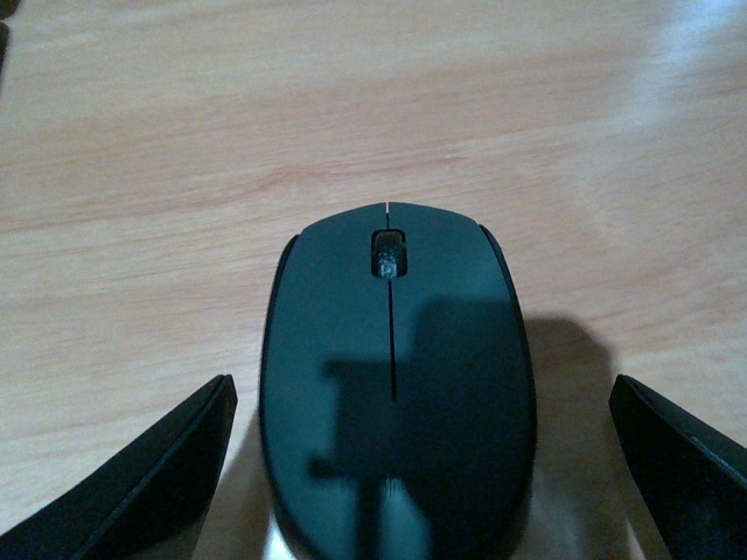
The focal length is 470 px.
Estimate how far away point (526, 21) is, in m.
0.159
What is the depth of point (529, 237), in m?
0.129
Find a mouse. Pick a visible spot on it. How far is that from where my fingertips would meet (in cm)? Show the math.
Where the fingertips would meet: pixel (410, 390), depth ≈ 10.0 cm
Mouse: pixel (398, 405), depth ≈ 8.3 cm
Ahead = object depth − fingertip depth = 8.3 − 10.0 = -1.7 cm
Right of the fingertips ≈ -0.4 cm
Down from the fingertips ≈ -0.1 cm
Total distance = √(ahead² + right² + down²) = √((-1.7)² + (-0.4)² + (-0.1)²) = 1.7 cm
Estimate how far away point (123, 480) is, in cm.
6.8
